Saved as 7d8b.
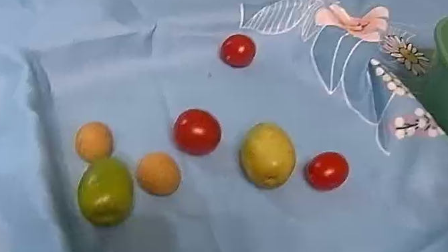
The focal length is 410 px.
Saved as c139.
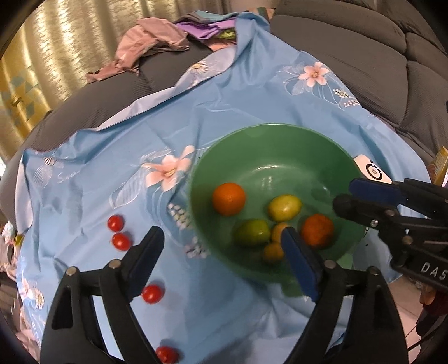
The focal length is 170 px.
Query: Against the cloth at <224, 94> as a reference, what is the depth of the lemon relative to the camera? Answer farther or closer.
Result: closer
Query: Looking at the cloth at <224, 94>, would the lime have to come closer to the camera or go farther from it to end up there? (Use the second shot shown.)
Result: farther
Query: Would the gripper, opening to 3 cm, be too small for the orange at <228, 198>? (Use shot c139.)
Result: yes
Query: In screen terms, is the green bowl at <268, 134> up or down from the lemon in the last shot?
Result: up
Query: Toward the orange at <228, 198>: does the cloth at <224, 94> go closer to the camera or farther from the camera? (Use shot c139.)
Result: closer
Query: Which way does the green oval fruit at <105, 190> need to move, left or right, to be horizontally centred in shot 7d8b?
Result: right
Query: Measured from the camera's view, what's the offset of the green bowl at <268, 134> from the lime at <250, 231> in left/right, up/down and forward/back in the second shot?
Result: right: 3.5 cm, up: 12.7 cm, forward: 4.9 cm
